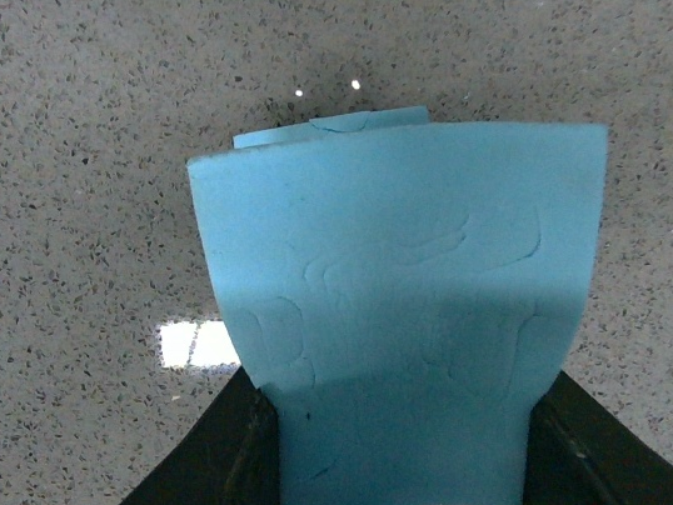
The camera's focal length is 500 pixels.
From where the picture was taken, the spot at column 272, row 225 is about 70 millimeters away.
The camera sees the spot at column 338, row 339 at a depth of 73 millimeters.
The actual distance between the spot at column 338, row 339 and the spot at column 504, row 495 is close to 37 millimeters.
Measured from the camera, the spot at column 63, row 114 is 203 millimeters away.
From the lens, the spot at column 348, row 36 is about 208 millimeters away.
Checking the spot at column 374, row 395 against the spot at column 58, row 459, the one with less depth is the spot at column 374, row 395.
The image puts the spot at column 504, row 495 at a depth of 78 millimeters.
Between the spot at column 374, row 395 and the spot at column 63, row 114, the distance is 191 millimeters.
